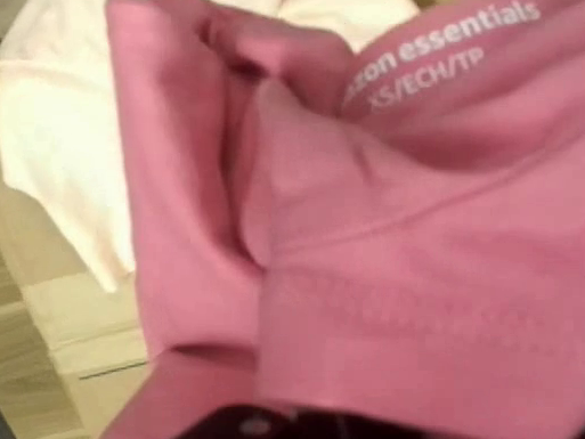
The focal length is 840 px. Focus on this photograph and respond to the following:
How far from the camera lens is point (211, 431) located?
117mm

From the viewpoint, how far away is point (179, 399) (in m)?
0.148

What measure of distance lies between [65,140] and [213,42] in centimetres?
29.4

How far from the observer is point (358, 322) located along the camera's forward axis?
126 mm

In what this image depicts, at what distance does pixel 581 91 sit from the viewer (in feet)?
0.435

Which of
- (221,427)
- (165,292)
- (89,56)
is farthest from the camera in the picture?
(89,56)

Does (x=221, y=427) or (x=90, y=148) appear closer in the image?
(x=221, y=427)

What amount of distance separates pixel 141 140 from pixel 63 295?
38.6 centimetres

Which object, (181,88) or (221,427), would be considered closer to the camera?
(221,427)

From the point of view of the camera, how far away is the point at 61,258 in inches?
19.95

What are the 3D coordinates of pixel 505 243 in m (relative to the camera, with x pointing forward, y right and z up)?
(0.126, 0.032, -0.004)

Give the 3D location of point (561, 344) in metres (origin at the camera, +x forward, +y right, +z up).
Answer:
(0.125, 0.040, -0.019)

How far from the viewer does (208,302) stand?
0.153 meters

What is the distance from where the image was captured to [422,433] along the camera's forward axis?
0.122 meters

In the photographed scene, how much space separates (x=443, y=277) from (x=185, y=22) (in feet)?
0.265

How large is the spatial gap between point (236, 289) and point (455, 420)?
0.157 feet

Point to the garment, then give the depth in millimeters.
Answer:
(528, 183), 126 millimeters

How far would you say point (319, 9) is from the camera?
0.410 metres
